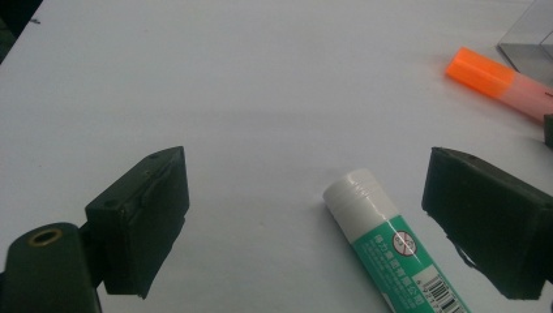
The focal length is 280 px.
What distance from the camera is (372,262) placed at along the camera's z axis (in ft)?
0.384

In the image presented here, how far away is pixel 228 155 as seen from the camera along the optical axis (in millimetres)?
156

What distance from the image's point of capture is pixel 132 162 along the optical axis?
0.487 feet

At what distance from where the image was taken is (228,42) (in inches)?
8.28

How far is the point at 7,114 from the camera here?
15.7cm

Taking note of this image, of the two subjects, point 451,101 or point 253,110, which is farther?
point 451,101

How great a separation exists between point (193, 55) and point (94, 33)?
7.4 cm

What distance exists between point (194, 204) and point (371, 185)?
8.4 cm

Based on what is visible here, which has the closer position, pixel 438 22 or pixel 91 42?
pixel 91 42

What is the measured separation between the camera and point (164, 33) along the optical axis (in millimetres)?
209

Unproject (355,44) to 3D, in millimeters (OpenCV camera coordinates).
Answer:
(62, -89, 224)

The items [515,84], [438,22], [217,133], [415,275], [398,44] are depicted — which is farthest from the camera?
[438,22]

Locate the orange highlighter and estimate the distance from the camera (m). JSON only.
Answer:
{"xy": [502, 81], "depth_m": 0.193}

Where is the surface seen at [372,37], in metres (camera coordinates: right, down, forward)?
(0.079, -0.099, 0.233)

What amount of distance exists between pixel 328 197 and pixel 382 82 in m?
0.113

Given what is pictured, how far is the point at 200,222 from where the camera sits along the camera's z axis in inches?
5.30

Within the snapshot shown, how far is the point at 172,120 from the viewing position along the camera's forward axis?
166mm

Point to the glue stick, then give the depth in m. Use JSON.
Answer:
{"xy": [390, 244], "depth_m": 0.113}

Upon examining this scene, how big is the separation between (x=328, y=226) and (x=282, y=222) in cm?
2.3
